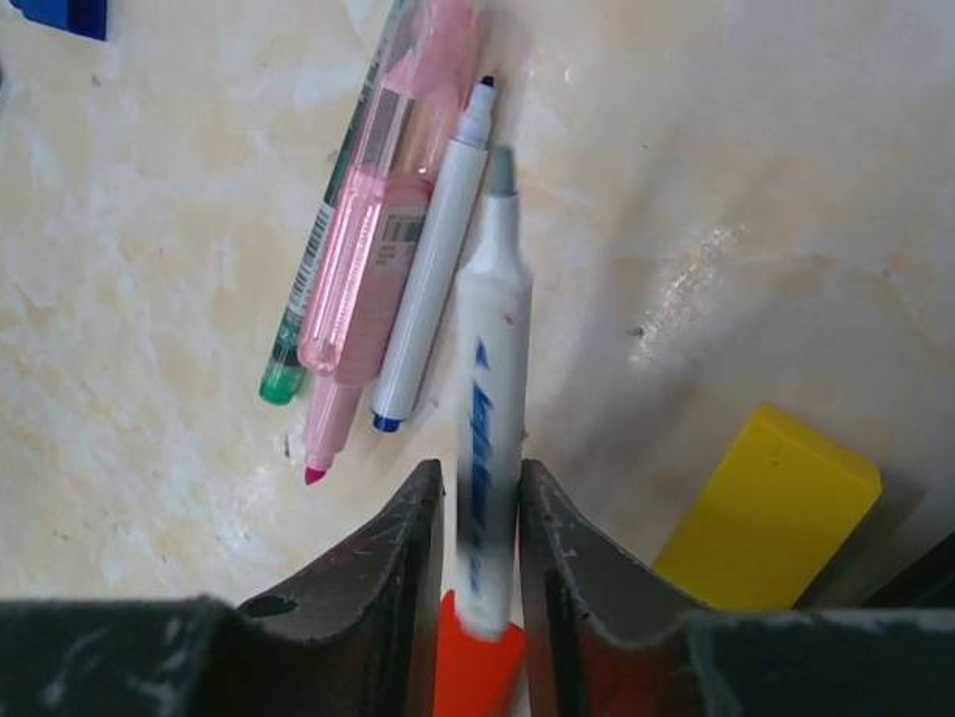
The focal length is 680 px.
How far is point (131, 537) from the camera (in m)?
0.248
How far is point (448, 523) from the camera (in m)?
0.173
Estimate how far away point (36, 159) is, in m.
0.230
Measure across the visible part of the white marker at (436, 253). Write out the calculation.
Actual size ≈ 8.4 cm
Edge pixels: (384, 431), (490, 76)
Apparent size = √((490 − 384)² + (431 − 76)²) = 370 px
